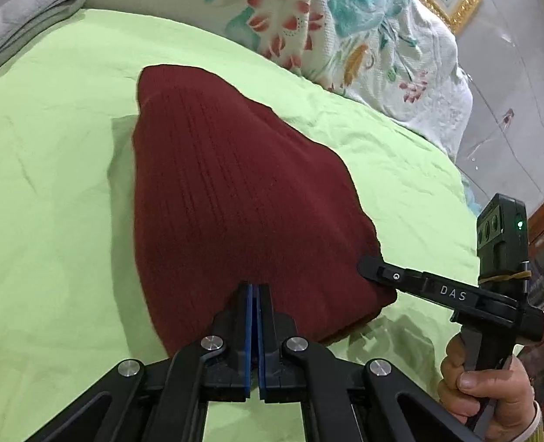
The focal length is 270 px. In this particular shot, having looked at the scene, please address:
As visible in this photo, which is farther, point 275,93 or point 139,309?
point 275,93

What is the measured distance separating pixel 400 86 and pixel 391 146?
0.25 metres

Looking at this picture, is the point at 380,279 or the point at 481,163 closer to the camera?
the point at 380,279

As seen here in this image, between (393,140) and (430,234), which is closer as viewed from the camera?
(430,234)

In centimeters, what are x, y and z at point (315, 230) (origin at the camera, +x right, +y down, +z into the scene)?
(2.9, 0.6, 17.8)

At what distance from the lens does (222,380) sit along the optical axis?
66 mm

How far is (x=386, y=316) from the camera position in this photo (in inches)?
10.38

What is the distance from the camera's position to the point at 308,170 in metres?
0.24

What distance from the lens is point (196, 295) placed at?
13.0 cm

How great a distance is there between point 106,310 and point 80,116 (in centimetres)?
19.5

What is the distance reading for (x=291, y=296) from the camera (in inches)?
6.04

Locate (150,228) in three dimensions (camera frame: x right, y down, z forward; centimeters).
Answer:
(-6.5, 0.4, 13.6)

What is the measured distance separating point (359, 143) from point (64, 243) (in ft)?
1.65

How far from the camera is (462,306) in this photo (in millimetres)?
143

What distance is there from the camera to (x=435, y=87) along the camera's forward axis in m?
0.69

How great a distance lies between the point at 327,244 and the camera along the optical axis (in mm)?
183

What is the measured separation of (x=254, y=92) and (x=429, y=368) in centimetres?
45.7
